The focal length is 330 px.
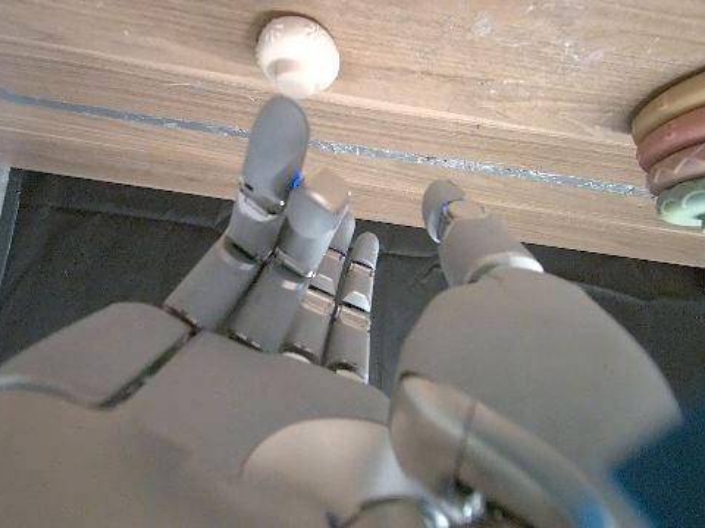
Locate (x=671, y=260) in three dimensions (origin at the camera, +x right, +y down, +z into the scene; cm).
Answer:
(57.5, -0.4, 64.7)

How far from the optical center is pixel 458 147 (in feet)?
1.028

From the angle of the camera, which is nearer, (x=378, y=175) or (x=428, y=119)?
(x=428, y=119)

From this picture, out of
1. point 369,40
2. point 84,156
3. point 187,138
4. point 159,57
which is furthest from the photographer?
point 84,156

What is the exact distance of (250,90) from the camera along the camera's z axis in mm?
257

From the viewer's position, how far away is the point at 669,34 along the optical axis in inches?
7.31

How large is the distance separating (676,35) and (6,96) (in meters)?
0.512

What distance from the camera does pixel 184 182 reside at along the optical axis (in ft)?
1.613

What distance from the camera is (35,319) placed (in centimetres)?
50.4

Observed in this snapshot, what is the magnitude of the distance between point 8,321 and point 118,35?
1.836 feet

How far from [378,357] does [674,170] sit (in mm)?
435

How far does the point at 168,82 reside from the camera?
0.255 m

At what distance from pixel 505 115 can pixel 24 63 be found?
37.9 cm

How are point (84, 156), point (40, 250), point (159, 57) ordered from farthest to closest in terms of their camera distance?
point (40, 250)
point (84, 156)
point (159, 57)

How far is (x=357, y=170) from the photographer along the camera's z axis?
0.388m

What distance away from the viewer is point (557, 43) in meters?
0.194

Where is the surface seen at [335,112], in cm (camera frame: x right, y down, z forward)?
(-1.5, -11.6, 27.5)

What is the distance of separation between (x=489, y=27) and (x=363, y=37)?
0.069 metres

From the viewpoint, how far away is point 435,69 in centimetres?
22.1

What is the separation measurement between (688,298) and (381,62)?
791mm

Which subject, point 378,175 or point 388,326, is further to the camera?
point 388,326

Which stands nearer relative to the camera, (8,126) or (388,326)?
(8,126)

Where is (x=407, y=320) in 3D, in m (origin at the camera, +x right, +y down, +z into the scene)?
(0.094, 0.093, 0.585)
